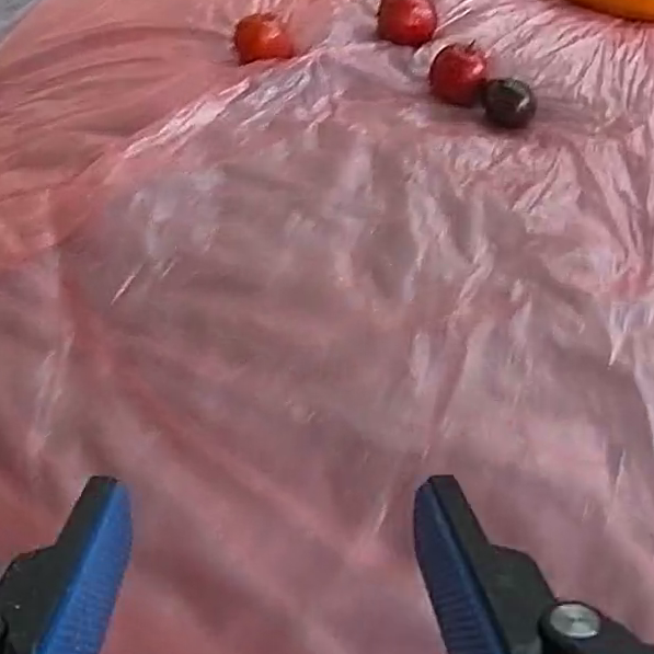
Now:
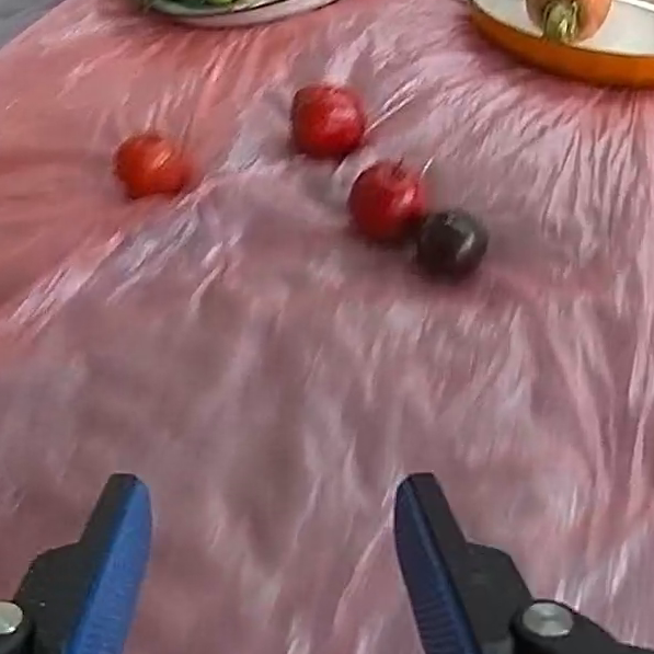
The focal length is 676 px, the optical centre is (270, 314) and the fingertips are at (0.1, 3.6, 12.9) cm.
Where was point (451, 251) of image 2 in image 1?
[512, 105]
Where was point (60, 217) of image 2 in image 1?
[184, 73]
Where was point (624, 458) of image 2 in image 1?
[648, 244]
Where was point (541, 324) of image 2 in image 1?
[581, 157]
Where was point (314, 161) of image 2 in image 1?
[397, 46]
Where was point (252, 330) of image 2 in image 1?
[361, 151]
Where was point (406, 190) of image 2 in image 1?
[477, 62]
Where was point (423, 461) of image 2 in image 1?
[500, 237]
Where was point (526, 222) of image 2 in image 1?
[565, 97]
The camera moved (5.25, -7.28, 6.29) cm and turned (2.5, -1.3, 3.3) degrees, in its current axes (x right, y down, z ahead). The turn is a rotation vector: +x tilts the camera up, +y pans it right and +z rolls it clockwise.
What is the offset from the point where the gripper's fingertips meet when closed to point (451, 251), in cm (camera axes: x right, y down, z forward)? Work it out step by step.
In image 1: (512, 105)
Lens distortion: too large to triangulate
Depth ≈ 24.4 cm
Right of the camera ≈ 6.7 cm
Down from the camera ≈ -2.3 cm
Offset = (right, down, depth) - fingertips = (6.7, -2.3, 24.4) - (0.1, 3.6, 12.9) = (6.6, -5.9, 11.5) cm
Would the fingertips close on that exact spot? no
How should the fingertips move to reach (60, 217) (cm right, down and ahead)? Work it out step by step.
In image 1: (184, 73)
Lens distortion: small
Without the rotation = (184, 73) rotated by (-2.5, 1.3, -3.3) degrees = (188, 111)
Parallax in x = 188 - 60 = 128 px
Pixels from centre = 188 - 270 = -82 px
Depth = (focal length × move right - pixels from centre × move ahead) / parallax = (676 × 5.25 - (-82) × 6.29) / 128 = (3549 - (-515.78)) / 128 = 4064.78 / 128 = 31.8 cm
Right of the camera ≈ -10.3 cm
Down from the camera ≈ -4.8 cm
Offset = (right, down, depth) - fingertips = (-10.3, -4.8, 31.8) - (0.1, 3.6, 12.9) = (-10.4, -8.4, 18.9) cm
Would the fingertips close on that exact spot? no
